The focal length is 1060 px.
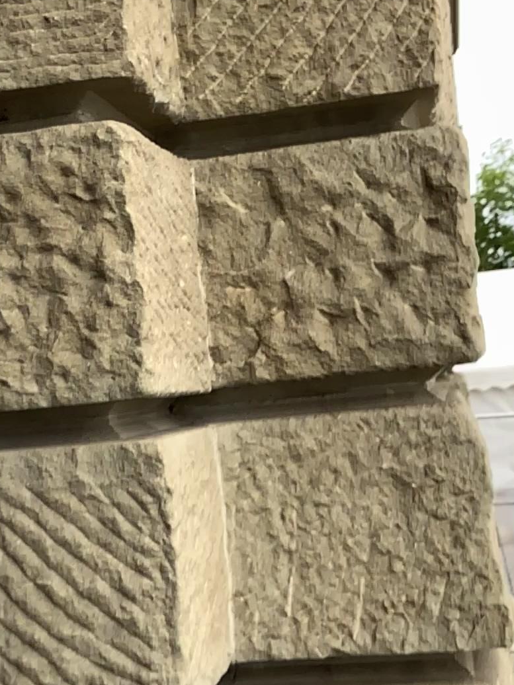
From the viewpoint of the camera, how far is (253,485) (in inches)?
78.0

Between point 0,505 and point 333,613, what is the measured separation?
2.14ft

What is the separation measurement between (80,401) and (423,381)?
65cm

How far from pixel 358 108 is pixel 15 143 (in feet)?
2.20

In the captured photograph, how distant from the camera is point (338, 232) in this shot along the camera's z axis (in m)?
1.94

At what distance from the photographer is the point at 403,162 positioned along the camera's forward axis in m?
1.94

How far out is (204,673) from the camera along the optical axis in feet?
5.94

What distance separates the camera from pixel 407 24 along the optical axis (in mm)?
1929

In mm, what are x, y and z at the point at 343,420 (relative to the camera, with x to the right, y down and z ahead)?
(160, 146, 1969)

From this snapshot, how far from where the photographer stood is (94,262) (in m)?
1.67

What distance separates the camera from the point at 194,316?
1940mm

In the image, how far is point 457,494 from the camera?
6.27 feet

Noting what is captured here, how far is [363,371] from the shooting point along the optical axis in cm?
194

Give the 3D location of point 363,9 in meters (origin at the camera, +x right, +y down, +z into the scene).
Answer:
(0.19, -0.61, 1.94)

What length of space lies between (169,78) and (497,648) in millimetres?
1172

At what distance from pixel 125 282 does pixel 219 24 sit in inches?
24.4

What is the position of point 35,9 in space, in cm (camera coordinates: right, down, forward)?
(-35, -53, 171)
